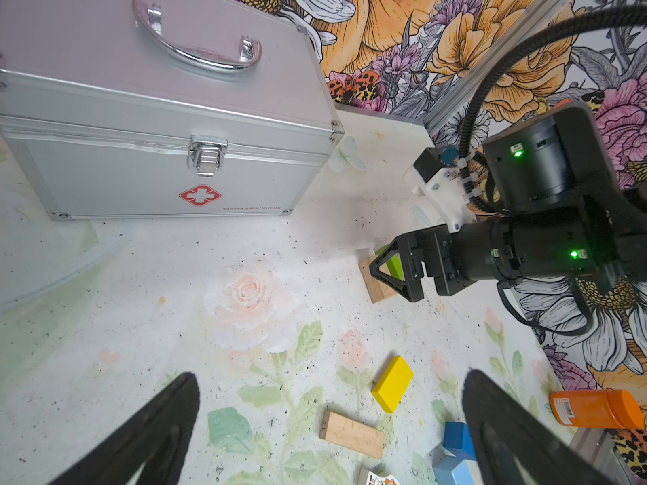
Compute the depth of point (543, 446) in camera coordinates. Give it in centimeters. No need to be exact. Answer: 6
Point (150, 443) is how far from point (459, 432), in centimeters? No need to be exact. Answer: 40
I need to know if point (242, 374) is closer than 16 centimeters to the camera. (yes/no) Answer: no
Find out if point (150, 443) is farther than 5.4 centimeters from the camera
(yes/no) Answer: yes
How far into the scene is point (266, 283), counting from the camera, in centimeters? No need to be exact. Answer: 34
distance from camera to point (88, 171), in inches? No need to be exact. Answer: 9
